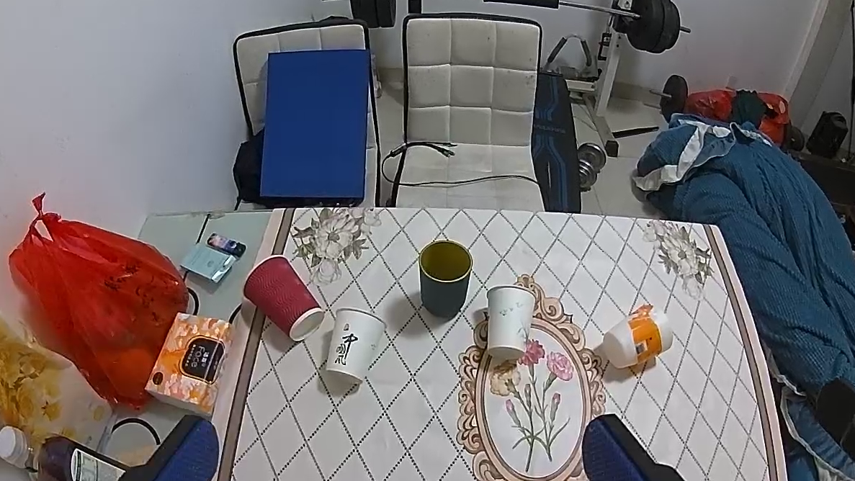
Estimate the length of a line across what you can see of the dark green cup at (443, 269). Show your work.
Actual size ≈ 10.8 cm
Opposite edges: (436, 315), (449, 240)
Size in pixels = √((449 - 436)² + (315 - 240)²) = 76 px
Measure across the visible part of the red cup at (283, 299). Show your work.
Actual size ≈ 7.2 cm
Opposite edges: (264, 313), (305, 284)
Size in pixels = √((305 - 264)² + (313 - 284)²) = 50 px
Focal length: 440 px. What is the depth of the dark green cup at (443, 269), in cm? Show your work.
Depth = focal length · actual size / size in pixels = 440 · 10.8 / 76 = 62.5 cm
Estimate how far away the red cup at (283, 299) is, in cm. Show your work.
Depth = focal length · actual size / size in pixels = 440 · 7.2 / 50 = 63.4 cm
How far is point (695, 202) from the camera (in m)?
1.42
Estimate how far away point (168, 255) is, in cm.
75.5
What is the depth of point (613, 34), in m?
1.72
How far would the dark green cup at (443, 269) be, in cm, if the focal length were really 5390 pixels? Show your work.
Depth = focal length · actual size / size in pixels = 5390 · 10.8 / 76 = 765.9 cm
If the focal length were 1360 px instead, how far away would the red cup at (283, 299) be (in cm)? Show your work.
Depth = focal length · actual size / size in pixels = 1360 · 7.2 / 50 = 195.8 cm
